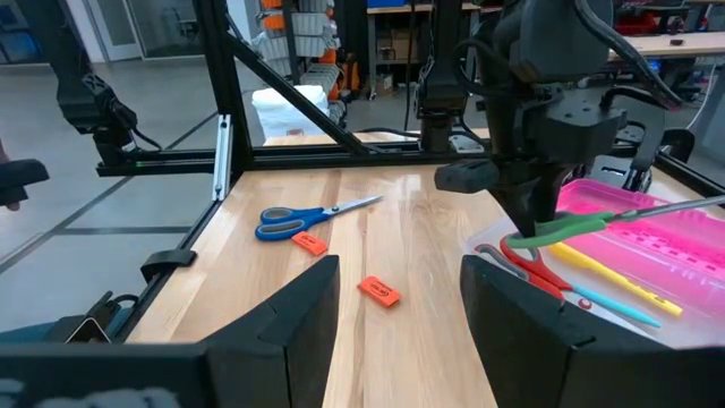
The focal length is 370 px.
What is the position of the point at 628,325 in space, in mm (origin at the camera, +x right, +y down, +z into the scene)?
(236, 108, 325)

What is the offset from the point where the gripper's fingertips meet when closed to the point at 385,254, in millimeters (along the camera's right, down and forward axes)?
(15, 40, 334)

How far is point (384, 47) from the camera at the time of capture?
171.21 inches

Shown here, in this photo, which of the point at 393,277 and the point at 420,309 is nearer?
the point at 420,309

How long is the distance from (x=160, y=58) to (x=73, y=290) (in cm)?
476.8

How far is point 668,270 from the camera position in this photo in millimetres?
345

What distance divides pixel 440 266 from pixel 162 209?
7.672ft

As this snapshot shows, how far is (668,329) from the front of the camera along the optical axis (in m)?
0.32

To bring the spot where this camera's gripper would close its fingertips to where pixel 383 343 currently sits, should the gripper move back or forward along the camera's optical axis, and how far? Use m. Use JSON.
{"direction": "forward", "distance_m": 0.221}

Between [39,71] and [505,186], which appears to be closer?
[505,186]

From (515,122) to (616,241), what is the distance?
182mm

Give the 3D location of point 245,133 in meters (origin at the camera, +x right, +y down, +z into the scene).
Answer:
(-0.211, -0.128, 0.647)

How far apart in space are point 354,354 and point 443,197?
304 mm

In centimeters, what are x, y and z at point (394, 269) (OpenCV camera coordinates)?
(3.5, 7.3, 42.0)

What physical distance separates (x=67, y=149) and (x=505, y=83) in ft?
13.32

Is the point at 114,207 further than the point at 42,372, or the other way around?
the point at 114,207

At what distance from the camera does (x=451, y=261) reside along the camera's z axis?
42.7 cm

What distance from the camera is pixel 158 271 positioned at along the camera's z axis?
1.432 ft

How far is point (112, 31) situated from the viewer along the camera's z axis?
4884 mm

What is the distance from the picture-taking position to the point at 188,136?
3296 mm

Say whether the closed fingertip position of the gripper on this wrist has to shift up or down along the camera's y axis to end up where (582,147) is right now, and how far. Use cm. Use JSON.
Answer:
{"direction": "up", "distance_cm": 6.3}

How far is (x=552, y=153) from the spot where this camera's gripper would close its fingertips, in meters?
0.25

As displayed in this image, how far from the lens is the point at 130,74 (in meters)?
5.09

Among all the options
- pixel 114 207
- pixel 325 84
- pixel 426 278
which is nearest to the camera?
pixel 426 278

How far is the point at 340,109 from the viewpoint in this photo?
3387 mm

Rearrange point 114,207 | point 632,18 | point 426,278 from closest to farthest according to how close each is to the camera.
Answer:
point 426,278 → point 114,207 → point 632,18

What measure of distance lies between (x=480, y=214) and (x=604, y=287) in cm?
17.7
